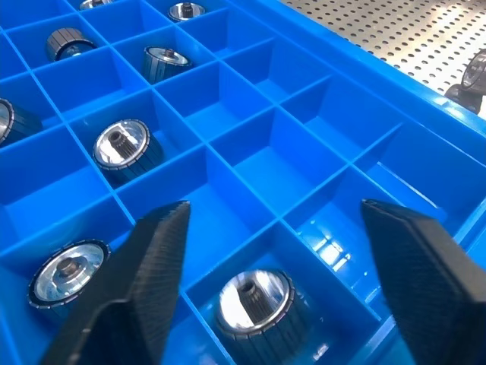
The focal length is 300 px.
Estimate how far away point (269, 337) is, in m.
0.117
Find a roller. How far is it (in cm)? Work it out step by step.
Pixel: (254, 302)
Edges: (215, 317), (308, 317)
Size in the image = 308 − 215 = 93 px
Actual size ≈ 4.0 cm
Distance = focal length × actual size ÷ size in the image = 300 × 4.0 ÷ 93 = 12.9 cm
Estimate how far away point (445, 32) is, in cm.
34.0
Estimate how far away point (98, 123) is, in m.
0.167
